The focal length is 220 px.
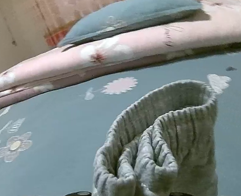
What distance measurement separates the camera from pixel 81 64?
3.507 feet

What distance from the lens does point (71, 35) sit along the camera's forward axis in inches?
44.54

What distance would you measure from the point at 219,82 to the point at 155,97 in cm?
61.0

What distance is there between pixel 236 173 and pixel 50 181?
43.3cm

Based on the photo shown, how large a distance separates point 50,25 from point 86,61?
6.366 feet

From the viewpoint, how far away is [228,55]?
0.827m

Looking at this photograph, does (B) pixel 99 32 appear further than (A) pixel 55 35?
No

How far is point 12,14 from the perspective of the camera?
261.4 centimetres

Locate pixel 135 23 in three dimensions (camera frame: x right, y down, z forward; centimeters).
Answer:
(6.3, -34.0, 98.8)

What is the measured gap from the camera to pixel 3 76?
1307 mm

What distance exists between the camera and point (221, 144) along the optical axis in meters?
0.432

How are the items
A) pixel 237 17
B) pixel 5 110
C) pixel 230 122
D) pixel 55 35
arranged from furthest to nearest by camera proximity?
pixel 55 35 > pixel 5 110 > pixel 237 17 > pixel 230 122

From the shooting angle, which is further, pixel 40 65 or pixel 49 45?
pixel 49 45

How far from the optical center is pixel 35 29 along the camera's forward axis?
2738 millimetres

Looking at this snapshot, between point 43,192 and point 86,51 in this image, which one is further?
point 86,51

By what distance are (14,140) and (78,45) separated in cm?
56.2

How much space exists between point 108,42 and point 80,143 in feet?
1.780

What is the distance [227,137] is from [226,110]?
0.345 feet

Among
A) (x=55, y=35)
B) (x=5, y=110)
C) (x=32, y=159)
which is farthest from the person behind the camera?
(x=55, y=35)

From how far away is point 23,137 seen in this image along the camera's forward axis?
80.4 centimetres

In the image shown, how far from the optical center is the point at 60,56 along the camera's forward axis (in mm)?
1121

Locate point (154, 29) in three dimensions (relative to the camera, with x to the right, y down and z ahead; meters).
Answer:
(0.143, -0.301, 0.940)

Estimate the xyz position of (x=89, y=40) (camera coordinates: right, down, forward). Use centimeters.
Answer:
(-15.4, -28.7, 109.0)
